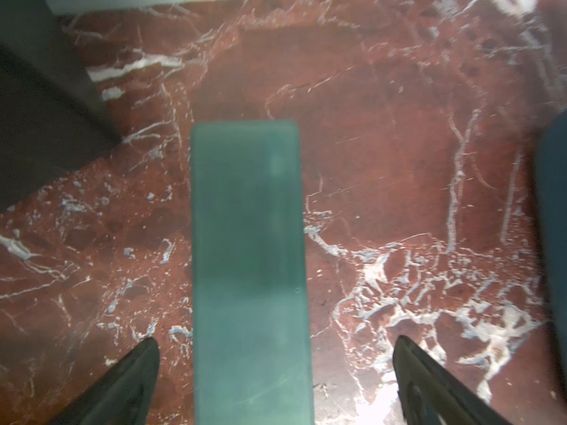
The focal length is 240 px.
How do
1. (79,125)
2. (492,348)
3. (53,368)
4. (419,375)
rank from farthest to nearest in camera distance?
(492,348)
(53,368)
(79,125)
(419,375)

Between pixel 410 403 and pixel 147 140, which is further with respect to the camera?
pixel 147 140

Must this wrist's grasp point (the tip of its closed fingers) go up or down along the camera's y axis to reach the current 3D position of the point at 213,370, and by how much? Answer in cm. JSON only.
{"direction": "down", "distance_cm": 3.5}

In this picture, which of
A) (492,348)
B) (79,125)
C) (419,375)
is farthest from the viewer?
(492,348)

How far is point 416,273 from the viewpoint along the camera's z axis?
0.574ft

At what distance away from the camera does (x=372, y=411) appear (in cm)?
16.5

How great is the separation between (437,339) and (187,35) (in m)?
0.275

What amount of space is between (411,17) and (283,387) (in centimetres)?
26.5

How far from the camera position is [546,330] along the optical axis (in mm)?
179

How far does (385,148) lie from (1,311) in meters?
0.284

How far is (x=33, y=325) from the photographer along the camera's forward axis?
151 millimetres

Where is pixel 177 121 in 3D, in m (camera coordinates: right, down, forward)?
(-0.077, -0.062, 0.170)

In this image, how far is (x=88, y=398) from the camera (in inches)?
2.49

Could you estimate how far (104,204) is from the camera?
0.161 meters

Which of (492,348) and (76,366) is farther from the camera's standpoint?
(492,348)

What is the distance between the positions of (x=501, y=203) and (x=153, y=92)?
27.0 centimetres

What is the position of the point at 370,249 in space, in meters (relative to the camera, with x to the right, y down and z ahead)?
(0.062, 0.025, 0.174)

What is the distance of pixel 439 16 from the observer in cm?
19.4

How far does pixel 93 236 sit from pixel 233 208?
0.338 ft

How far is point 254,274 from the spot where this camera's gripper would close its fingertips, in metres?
0.050

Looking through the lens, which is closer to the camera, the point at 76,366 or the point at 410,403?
the point at 410,403

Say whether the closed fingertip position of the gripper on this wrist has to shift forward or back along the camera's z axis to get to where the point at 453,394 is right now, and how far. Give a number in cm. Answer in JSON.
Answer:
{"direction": "back", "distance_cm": 2.8}

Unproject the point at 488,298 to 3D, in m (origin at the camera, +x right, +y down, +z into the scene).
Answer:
(0.148, 0.058, 0.178)

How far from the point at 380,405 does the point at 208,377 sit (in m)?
0.118

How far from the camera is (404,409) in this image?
0.289 ft

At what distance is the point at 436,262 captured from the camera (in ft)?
0.580

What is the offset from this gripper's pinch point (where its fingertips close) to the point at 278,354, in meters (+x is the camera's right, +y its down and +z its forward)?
(0.000, 0.027, 0.043)
